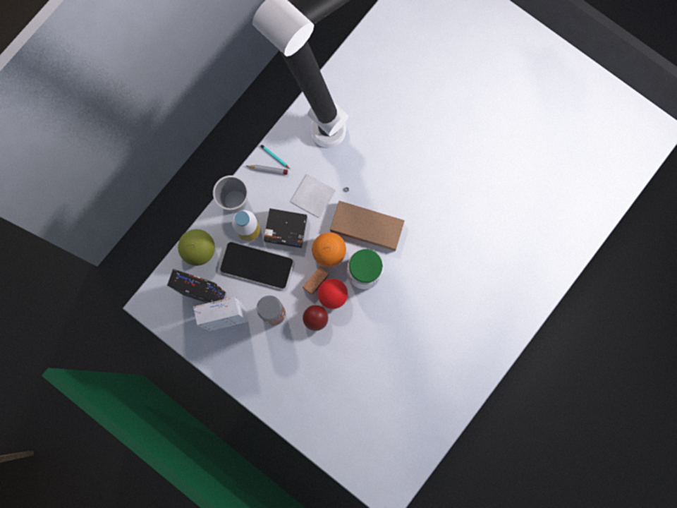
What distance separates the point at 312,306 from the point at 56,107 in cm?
68.3

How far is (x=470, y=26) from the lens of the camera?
195.6cm

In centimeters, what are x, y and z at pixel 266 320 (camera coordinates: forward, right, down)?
(171.3, -14.7, 13.7)

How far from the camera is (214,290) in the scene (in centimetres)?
170.9

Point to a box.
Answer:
(221, 314)

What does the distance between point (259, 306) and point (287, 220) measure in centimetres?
23.2

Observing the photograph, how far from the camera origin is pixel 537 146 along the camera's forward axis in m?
1.909

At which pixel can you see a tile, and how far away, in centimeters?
(312, 195), 188.7 centimeters

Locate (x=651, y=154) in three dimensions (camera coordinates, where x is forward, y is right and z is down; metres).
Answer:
(1.907, 0.716, -0.229)

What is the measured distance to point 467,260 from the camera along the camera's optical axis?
186.6 cm

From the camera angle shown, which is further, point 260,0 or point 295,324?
point 260,0

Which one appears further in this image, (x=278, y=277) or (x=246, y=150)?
(x=246, y=150)

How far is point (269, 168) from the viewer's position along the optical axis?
188.6 cm

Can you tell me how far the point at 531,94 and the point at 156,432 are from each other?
1.163 meters

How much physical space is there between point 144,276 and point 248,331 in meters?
0.866

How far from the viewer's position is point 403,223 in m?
1.852

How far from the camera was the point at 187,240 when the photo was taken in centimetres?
179.8

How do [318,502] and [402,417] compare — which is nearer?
[402,417]

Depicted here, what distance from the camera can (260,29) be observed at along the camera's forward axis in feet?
3.956
